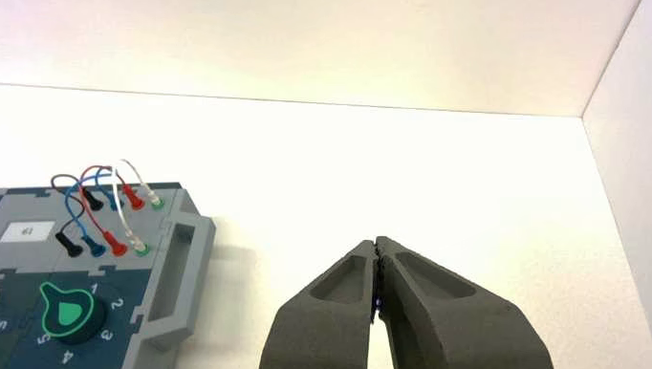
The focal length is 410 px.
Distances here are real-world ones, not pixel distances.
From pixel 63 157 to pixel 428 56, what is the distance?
0.556 m

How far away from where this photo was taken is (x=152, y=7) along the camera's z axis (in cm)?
55.4

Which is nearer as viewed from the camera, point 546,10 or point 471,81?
point 546,10

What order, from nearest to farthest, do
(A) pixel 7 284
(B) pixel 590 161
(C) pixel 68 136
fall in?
(A) pixel 7 284, (B) pixel 590 161, (C) pixel 68 136

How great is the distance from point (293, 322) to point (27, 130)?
30.04 inches

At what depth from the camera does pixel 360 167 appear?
0.568m

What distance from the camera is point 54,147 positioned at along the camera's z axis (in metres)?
0.640

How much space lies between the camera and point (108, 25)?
1.918ft

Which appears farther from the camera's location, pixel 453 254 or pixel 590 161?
pixel 590 161

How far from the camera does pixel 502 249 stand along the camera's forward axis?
1.552ft

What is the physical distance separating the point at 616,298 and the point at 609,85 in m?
0.278

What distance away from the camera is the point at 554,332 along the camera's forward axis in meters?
0.409

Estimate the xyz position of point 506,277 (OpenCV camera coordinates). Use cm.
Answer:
(20.6, 10.7, 45.1)

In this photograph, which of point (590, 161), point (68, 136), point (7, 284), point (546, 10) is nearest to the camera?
point (7, 284)

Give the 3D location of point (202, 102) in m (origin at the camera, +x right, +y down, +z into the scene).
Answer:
(-0.203, -0.135, 0.682)

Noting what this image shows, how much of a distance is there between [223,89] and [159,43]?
108 mm

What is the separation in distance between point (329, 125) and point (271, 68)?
0.395 ft

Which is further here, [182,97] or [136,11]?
[182,97]

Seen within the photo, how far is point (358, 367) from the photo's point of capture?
0.070 m

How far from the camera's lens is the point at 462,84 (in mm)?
582

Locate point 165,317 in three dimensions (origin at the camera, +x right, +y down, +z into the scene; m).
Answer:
(-0.140, 0.118, 0.365)

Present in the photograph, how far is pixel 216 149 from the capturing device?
613mm

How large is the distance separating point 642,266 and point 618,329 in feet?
0.251
